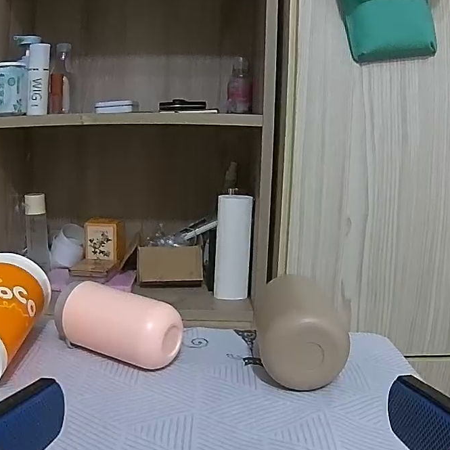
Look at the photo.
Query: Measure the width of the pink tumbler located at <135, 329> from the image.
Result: 6.1 centimeters, roughly.
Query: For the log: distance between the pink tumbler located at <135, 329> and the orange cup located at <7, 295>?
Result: I get 12.4 centimeters.
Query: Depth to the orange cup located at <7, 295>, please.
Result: It's about 43.0 centimeters away.
